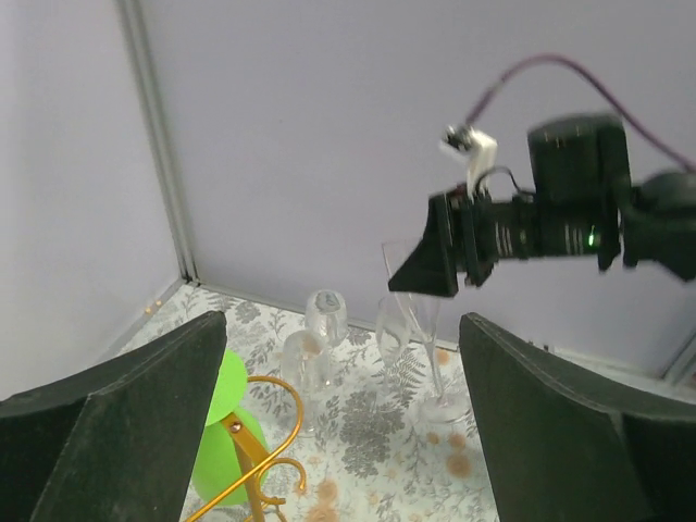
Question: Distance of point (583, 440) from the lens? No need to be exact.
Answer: Approximately 7 cm

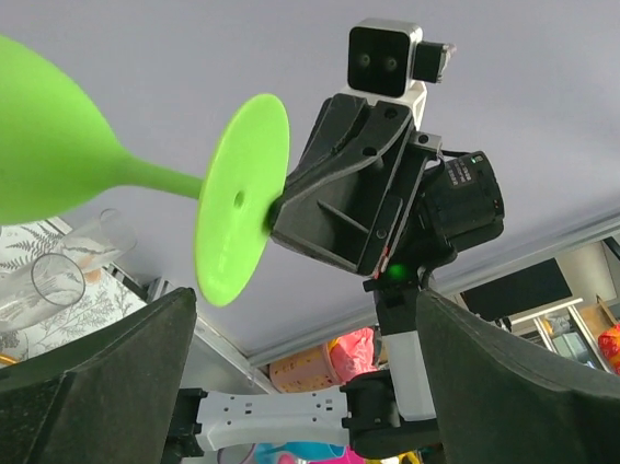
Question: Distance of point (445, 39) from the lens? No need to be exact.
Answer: Approximately 55 cm

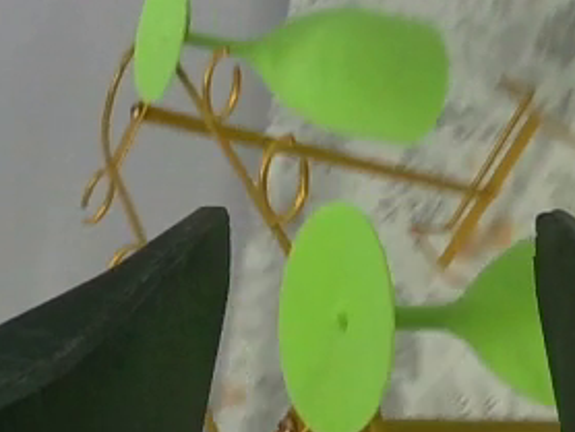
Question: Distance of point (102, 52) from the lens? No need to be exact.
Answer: Approximately 95 cm

